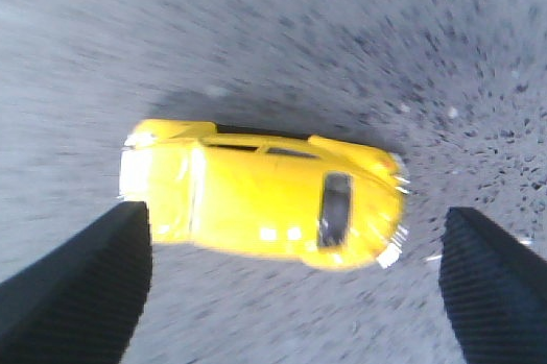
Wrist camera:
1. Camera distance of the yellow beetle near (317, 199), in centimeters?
17 centimeters
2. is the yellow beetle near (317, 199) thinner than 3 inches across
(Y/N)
Y
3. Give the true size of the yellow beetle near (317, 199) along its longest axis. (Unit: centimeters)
10 centimeters
